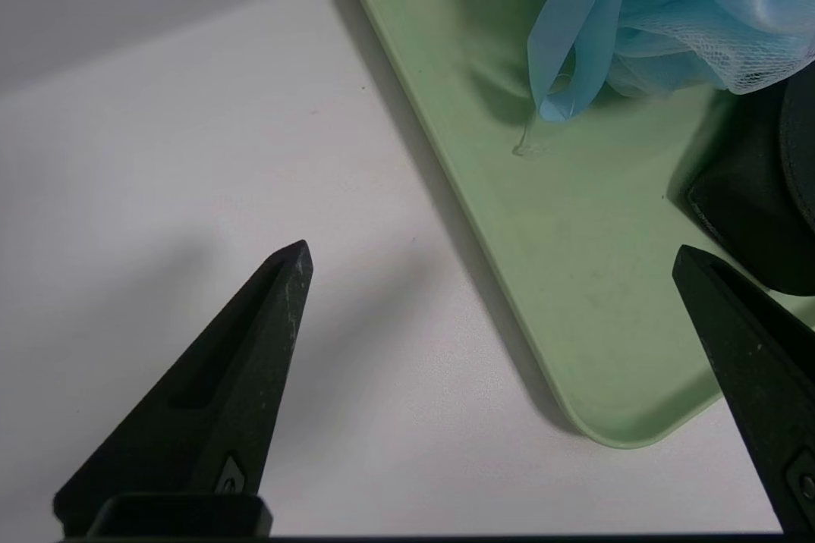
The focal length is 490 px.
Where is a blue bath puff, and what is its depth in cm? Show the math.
Pixel: (697, 38)
Edges: (528, 61), (813, 61)
Size in the image = 813 - 528 = 285 px
Physical size ≈ 9.5 cm
Depth = focal length · physical size / size in the image = 490 · 9.5 / 285 = 16.3 cm
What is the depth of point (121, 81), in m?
0.170
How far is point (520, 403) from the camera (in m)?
0.200
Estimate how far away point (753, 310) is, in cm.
9.5
